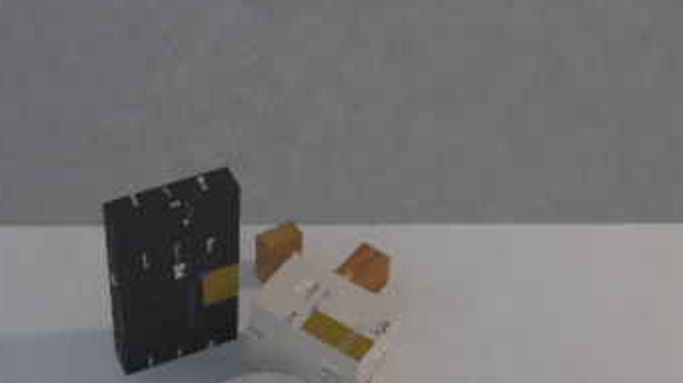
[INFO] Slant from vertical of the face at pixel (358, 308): 90°
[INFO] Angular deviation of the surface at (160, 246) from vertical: 0°
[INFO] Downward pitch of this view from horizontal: 46°
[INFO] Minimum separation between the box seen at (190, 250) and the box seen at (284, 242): 0.049 m
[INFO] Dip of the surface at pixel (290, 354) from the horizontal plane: 90°
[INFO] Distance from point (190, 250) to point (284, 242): 0.142 m
